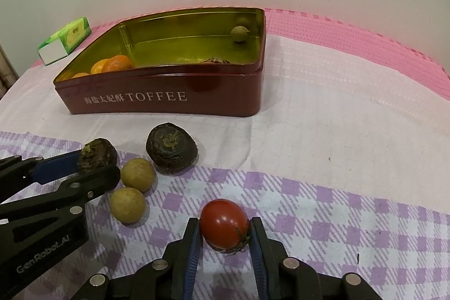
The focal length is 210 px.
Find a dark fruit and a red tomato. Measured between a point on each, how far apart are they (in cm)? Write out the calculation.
Dark fruit: at (171, 147), depth ~ 14.0 cm
Red tomato: at (224, 223), depth ~ 10.7 cm
Difference across the image ~ 5.6 cm
Depth difference = 14.0 - 10.7 = 3.3 cm
Total distance = sqrt(difference across the image**2 + depth difference**2) = sqrt(5.6**2 + 3.3**2) = 6.5 cm
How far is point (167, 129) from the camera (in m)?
0.15
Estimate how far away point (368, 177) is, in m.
0.14
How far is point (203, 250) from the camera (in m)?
0.12
